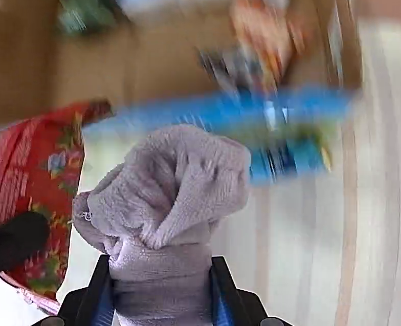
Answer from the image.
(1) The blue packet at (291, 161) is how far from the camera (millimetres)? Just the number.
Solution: 253
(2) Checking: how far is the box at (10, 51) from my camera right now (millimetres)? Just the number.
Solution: 285
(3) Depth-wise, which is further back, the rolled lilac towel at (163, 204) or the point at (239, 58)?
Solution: point at (239, 58)
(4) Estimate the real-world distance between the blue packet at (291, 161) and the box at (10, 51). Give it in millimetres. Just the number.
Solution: 307
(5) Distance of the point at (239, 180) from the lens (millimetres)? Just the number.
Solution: 108
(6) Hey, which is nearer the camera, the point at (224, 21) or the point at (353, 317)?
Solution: point at (353, 317)
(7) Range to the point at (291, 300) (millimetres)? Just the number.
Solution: 258
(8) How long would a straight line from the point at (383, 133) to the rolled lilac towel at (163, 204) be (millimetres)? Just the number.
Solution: 235
